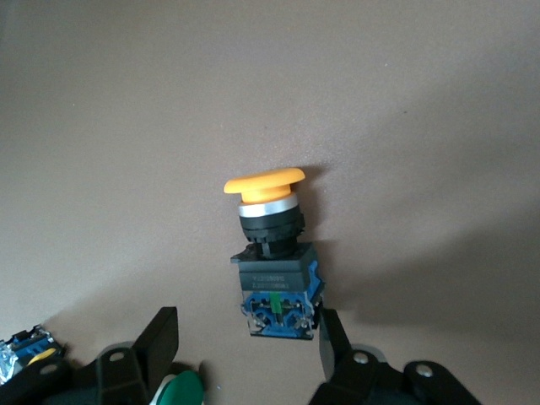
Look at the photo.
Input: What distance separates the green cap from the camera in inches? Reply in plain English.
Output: Roughly 7.8 inches.
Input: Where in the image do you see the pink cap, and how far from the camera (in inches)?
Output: The camera can't see the pink cap from here.
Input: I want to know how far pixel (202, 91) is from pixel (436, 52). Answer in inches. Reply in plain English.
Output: Close to 4.6 inches.
